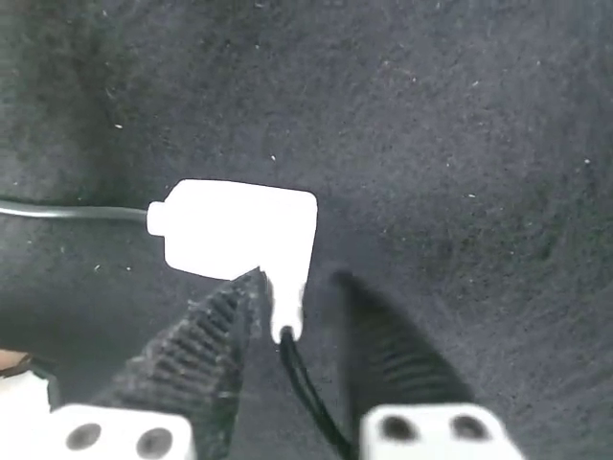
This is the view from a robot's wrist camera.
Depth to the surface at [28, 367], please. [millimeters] About 187 millimeters
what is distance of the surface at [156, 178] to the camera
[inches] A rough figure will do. About 6 inches
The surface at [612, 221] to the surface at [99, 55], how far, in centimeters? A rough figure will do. About 18 centimeters
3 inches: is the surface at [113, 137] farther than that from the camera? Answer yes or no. Yes
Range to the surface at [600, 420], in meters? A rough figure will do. About 0.19 meters
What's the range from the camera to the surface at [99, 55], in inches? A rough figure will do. About 5 inches
